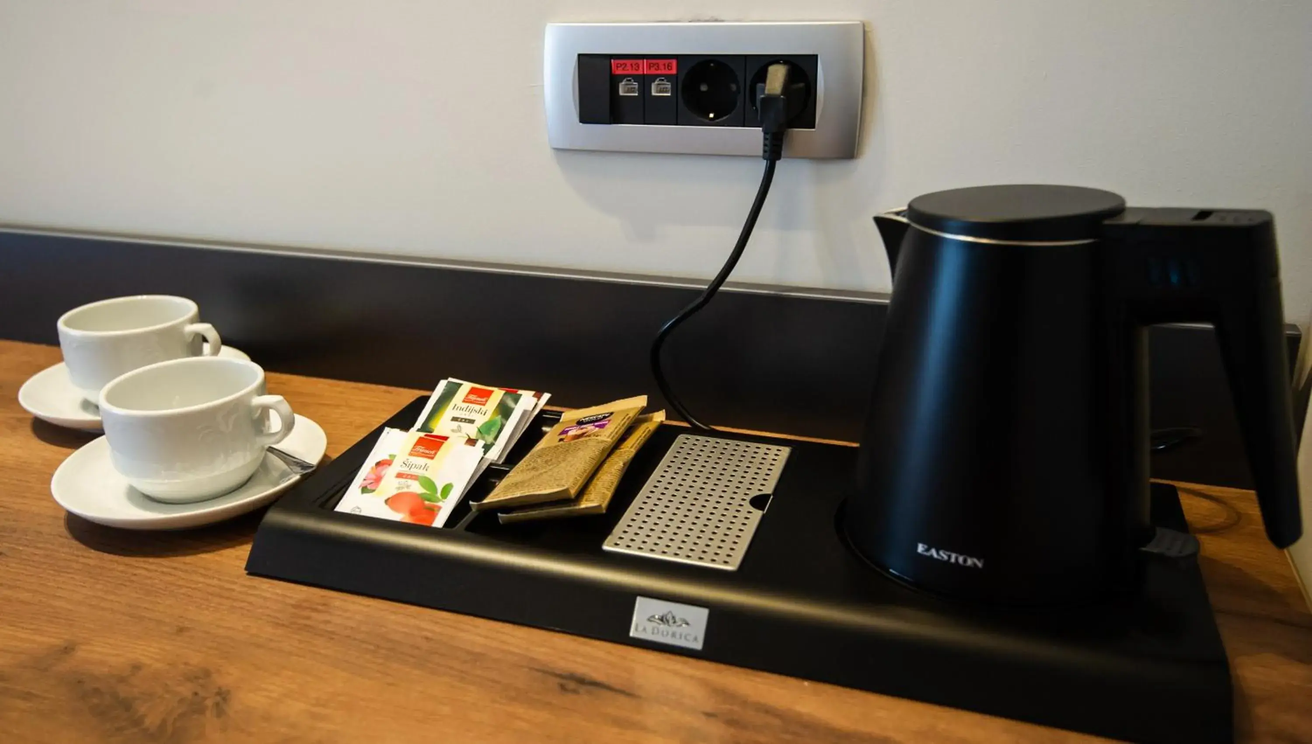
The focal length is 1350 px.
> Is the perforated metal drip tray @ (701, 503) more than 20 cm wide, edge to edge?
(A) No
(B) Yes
(A) No
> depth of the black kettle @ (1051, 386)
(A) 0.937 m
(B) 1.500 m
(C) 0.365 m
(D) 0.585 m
(D) 0.585 m
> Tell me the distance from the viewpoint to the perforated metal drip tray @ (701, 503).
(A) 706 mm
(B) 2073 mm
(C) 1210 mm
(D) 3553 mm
(A) 706 mm
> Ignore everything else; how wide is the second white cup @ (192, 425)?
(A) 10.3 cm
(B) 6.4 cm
(A) 10.3 cm
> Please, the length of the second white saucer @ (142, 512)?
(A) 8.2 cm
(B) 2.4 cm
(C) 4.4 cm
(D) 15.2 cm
(D) 15.2 cm
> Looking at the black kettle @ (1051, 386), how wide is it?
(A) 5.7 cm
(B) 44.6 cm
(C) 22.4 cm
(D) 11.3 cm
(C) 22.4 cm
